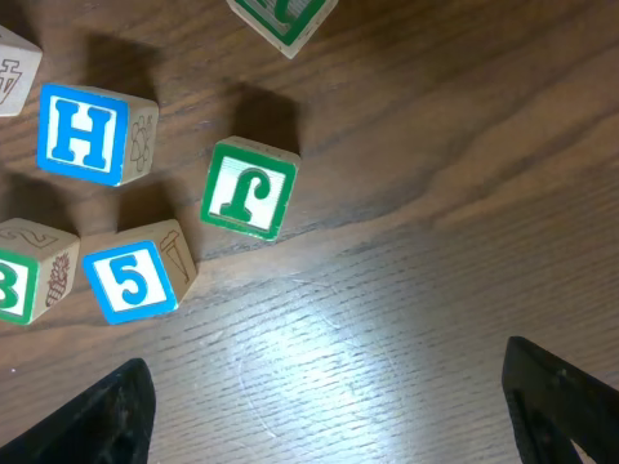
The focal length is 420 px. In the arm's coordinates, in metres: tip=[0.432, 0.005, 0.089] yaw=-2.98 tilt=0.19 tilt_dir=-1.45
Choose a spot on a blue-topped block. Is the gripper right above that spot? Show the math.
Blue-topped block: pixel (99, 123)
Going straight down, the gripper lands at: (314, 256)
Offset right in the image ≈ -0.074 m
Offset up in the image ≈ 0.058 m
Image right, in the arm's axes = (cos(yaw), sin(yaw)) = (cos(-2.98), sin(-2.98)) = (-0.987, -0.161)
Image up, in the arm's axes = (-sin(yaw), cos(yaw)) = (0.161, -0.987)
Move = offset right · image right + offset up · image up = -0.074 · (-0.987, -0.161) + 0.058 · (0.161, -0.987) = (0.082, -0.045) m
New position = tip + move = (0.432, 0.005) + (0.082, -0.045) = (0.514, -0.040) m
Distance to move = √(0.082² + (-0.045)²) = 0.094 m
Lined up (within 0.02 m)? 0.094 ≥ 0.02, so no
